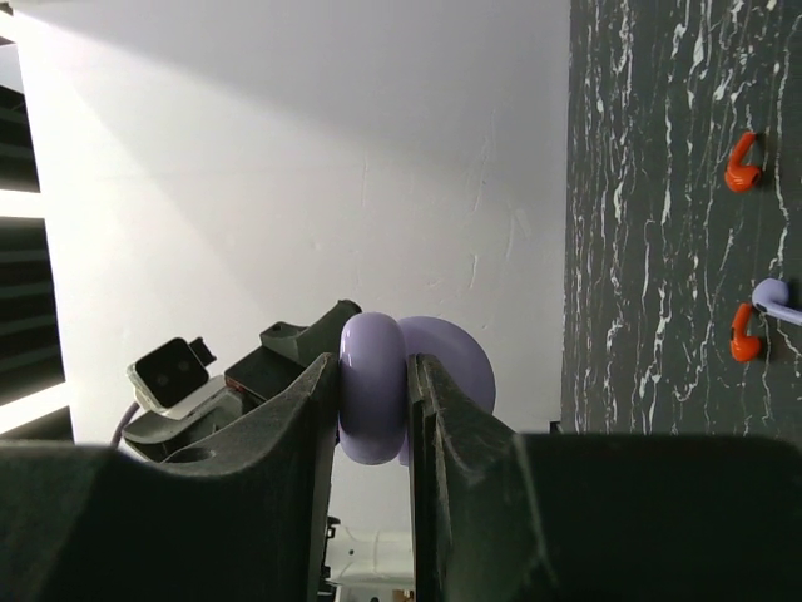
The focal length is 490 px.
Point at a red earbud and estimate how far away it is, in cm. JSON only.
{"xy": [742, 176], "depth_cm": 26.7}
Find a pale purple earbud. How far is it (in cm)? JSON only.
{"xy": [770, 295], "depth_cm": 24.4}
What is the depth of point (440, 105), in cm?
78.9
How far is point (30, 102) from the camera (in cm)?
86.0
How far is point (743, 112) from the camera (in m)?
0.282
